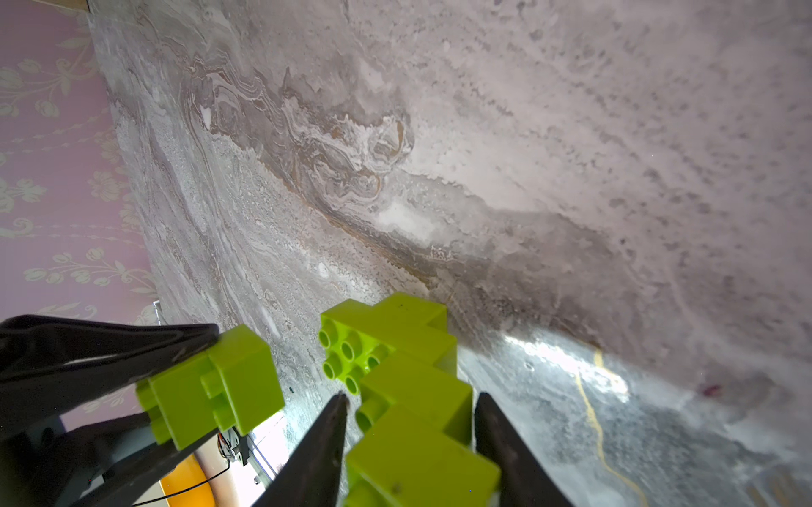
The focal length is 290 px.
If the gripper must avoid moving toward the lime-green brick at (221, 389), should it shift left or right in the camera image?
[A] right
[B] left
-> A
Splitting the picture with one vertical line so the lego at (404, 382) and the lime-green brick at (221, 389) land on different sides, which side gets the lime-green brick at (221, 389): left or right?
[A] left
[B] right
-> A
